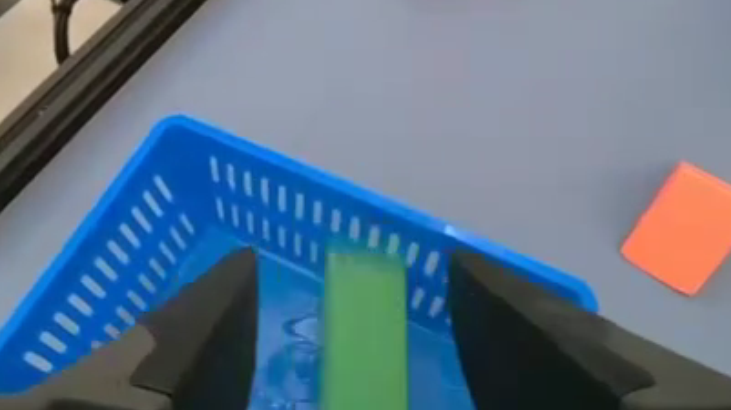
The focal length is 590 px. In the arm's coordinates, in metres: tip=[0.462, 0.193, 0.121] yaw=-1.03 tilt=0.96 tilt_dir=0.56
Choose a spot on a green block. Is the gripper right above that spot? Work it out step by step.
Green block: at (363, 365)
Where the gripper would land: (343, 405)
Error right in the picture: about 0.007 m
Error up in the picture: about 0.012 m
Picture right, in the arm's axes = (cos(yaw), sin(yaw)) = (cos(-1.03), sin(-1.03)) = (0.515, -0.857)
Picture up, in the arm's axes = (-sin(yaw), cos(yaw)) = (0.857, 0.515)
Move = error right * picture right + error up * picture up = 0.007 * (0.515, -0.857) + 0.012 * (0.857, 0.515) = (0.014, 0.000) m
Target = tip + move = (0.462, 0.193) + (0.014, 0.000) = (0.476, 0.193) m
Length of the move = sqrt(0.014^2 + 0.000^2) = 0.014 m
Lined up (within 0.02 m)? 0.014 < 0.02, so yes
